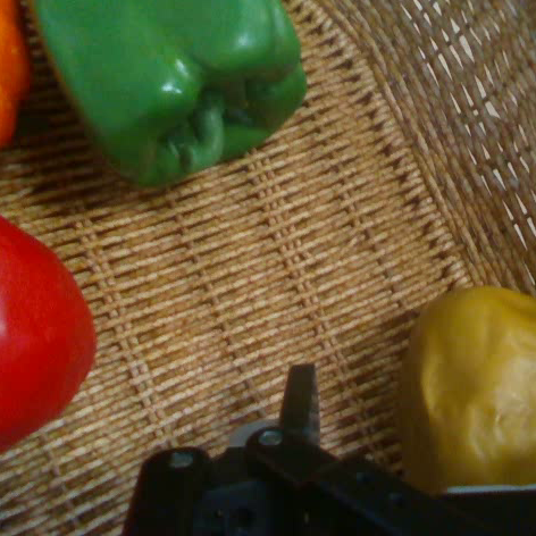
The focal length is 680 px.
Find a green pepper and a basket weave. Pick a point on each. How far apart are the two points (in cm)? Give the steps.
Green pepper: pixel (167, 75), depth ≈ 17.4 cm
Basket weave: pixel (315, 262), depth ≈ 23.2 cm
Offset in the image plane ≈ 5.9 cm
Depth offset = 23.2 − 17.4 = 5.8 cm
Total distance = √(offset in the image plane² + depth offset²) = √(5.9² + 5.8²) = 8.3 cm
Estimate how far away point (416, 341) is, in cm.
20.4
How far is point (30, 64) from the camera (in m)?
0.193
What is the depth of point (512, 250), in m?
0.234
